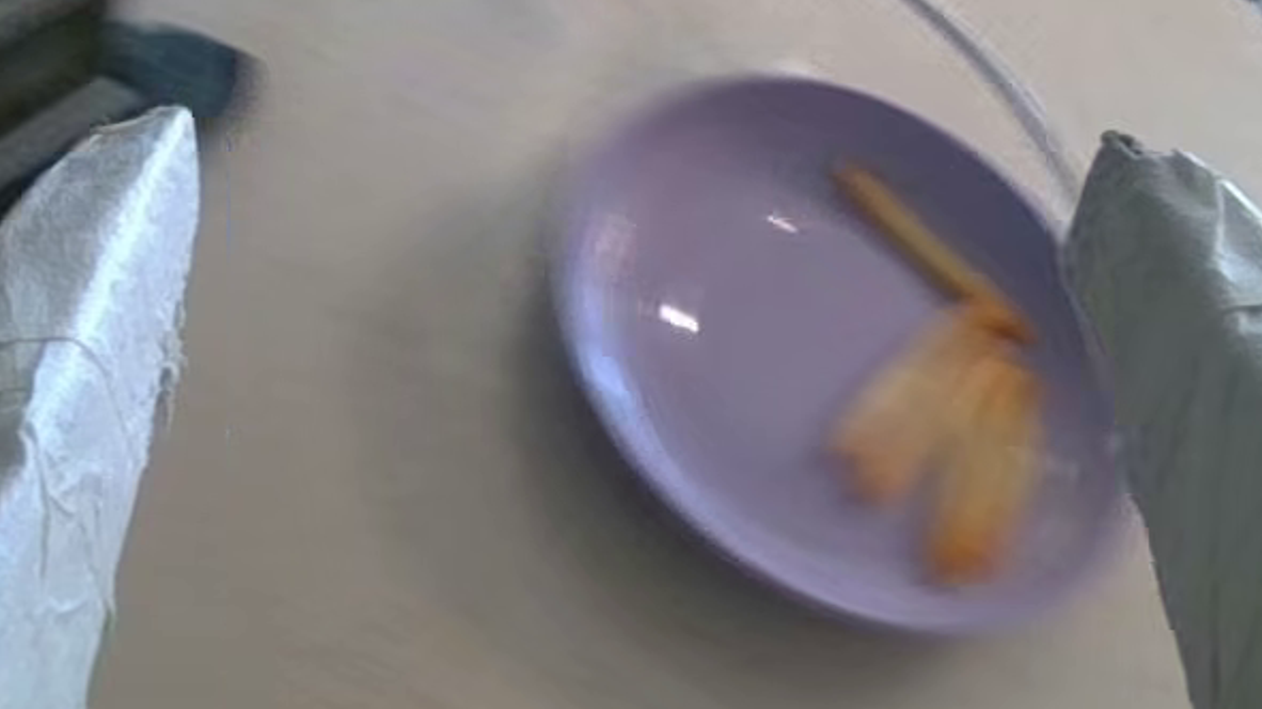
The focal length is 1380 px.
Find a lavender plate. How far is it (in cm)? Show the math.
Position in the image: (821, 347)
Endpoints: (741, 77), (916, 634)
Span in pixels = sqrt((916 - 741)^2 + (634 - 77)^2) = 584 px
Real span: about 19.4 cm
Depth = focal length * real span / span in pixels = 1380 * 19.4 / 584 = 45.8 cm
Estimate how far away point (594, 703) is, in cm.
35.9
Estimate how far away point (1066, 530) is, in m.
0.429
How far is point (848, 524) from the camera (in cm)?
42.2
